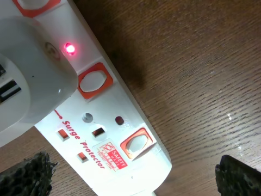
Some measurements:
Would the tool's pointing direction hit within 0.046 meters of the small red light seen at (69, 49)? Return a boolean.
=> False
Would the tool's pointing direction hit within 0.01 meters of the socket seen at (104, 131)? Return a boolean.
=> False
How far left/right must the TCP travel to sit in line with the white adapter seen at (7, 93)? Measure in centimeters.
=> Left 5.5 centimeters.
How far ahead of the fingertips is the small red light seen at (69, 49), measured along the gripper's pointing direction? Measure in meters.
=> About 0.034 meters.
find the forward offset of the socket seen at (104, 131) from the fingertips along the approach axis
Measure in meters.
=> About 0.029 meters.
